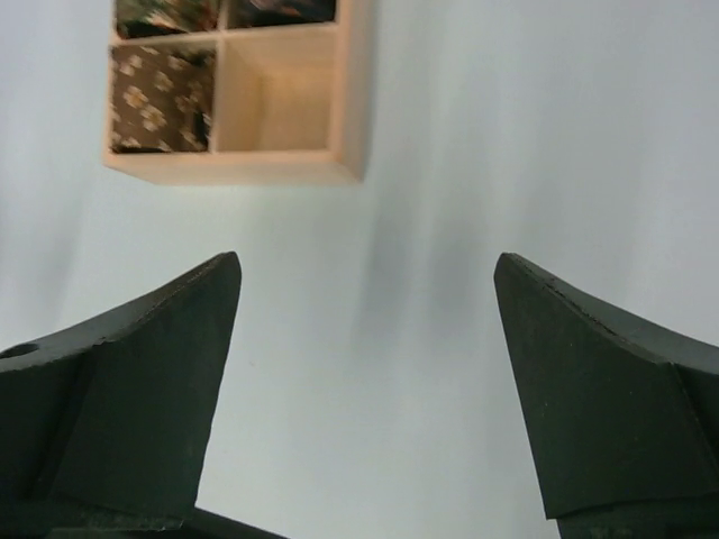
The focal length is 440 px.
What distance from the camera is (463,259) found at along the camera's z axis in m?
0.302

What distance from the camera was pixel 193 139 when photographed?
301 millimetres

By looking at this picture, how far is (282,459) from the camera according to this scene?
0.992ft

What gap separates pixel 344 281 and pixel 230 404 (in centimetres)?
11.8

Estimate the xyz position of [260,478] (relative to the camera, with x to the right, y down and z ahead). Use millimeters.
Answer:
(-69, 139, 303)

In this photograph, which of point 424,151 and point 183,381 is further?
point 424,151

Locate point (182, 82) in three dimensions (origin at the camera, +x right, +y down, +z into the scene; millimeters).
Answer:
(-118, -126, 297)

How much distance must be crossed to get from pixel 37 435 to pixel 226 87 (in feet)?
0.909

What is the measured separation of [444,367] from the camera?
0.292 m

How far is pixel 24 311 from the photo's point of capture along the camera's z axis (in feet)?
1.214

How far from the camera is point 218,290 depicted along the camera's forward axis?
0.128 m

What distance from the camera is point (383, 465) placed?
288 mm

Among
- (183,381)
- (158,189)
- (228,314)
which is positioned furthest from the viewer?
(158,189)

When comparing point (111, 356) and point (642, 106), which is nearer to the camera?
point (111, 356)

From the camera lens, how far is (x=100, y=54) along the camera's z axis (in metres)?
0.406

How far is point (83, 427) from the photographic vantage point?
0.243 ft

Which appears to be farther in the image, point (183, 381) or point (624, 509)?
point (183, 381)

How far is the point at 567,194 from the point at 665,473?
0.258 meters

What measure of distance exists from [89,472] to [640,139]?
33.7 cm

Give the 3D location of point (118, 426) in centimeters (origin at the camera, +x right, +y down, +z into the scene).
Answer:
(-4.5, 2.8, 8.3)

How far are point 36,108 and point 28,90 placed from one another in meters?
0.022

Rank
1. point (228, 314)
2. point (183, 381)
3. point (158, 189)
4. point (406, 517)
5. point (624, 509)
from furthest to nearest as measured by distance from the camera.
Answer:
point (158, 189) → point (406, 517) → point (228, 314) → point (183, 381) → point (624, 509)

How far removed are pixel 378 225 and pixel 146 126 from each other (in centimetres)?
16.4
